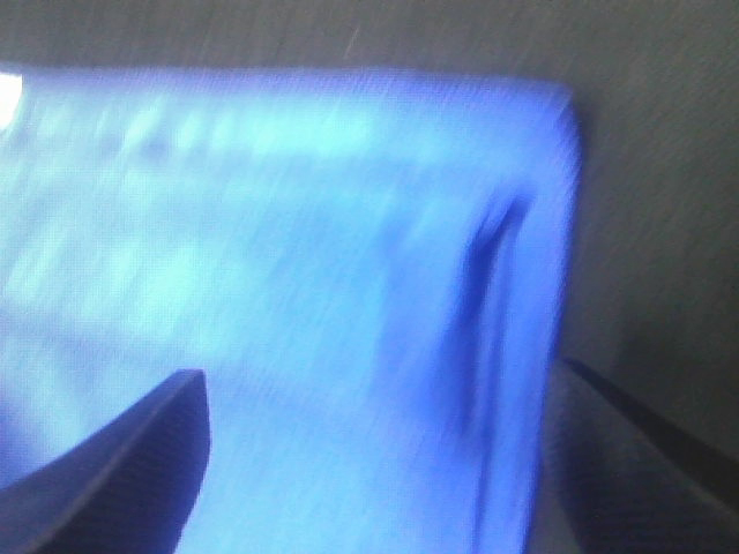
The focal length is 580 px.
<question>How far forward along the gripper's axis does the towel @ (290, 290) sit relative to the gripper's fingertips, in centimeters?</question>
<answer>6.7 cm</answer>
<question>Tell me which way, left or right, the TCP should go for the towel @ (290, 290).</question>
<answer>Left</answer>
